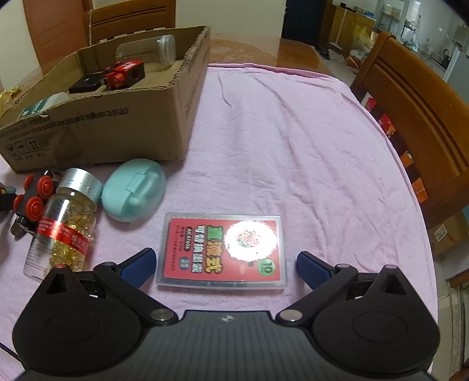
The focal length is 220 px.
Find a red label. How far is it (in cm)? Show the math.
Location: (223, 252)
Edges: (165, 248), (278, 251)
Apparent span = √((278 - 165)² + (251 - 248)²) = 113 px
Actual span ≈ 7.7 cm
Depth = focal length · actual span / apparent span = 220 · 7.7 / 113 = 15.0 cm
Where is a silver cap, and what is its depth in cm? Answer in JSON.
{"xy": [80, 184], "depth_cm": 13.8}
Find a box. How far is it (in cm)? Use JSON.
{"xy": [117, 123], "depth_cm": 14.8}
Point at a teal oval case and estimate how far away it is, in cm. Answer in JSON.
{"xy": [133, 189], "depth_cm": 15.5}
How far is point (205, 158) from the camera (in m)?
0.200
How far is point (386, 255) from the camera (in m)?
0.149
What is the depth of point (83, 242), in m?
0.129
